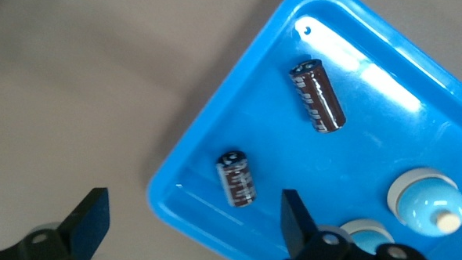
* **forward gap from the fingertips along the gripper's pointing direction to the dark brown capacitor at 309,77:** 0.094 m
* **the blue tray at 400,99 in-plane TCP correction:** 0.186 m right, then 0.044 m up
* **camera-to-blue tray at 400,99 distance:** 0.284 m
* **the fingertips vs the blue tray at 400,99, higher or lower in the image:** lower
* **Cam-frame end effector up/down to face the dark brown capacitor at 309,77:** up
